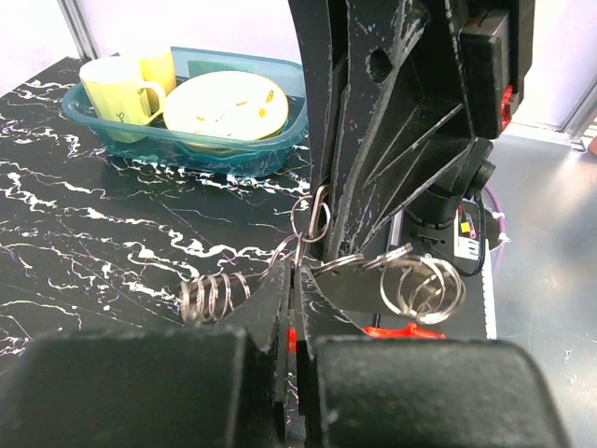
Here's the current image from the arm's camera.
Input: How much distance separates the camera from point x=497, y=275? No need to be exact.
Output: Roughly 46 centimeters
Input: Between point x=302, y=319 and point x=42, y=291, how much farther out is the latter? No need to be exact.
Output: Roughly 33 centimeters
Input: Between point x=31, y=304 and point x=463, y=66, which is nearer the lens?
Output: Point x=463, y=66
Input: How far away does point x=234, y=71 sit from the point where this was shot? No need to be exact.
Output: Roughly 64 centimeters
Input: depth from camera for point x=291, y=209
No need to be exact.
Output: Roughly 52 centimeters
Input: Find the distance between point x=31, y=304 and point x=291, y=209. No need to be exact.
Output: Roughly 33 centimeters
